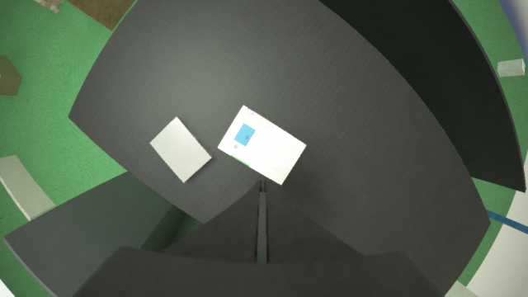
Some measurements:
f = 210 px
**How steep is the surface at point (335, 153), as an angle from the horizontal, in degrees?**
0

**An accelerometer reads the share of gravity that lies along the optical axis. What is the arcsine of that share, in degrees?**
81

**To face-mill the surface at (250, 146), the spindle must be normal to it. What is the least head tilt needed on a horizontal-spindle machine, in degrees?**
90

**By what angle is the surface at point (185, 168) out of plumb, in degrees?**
90

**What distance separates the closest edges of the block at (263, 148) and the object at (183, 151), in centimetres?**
1.9

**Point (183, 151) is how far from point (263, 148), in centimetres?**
13.7

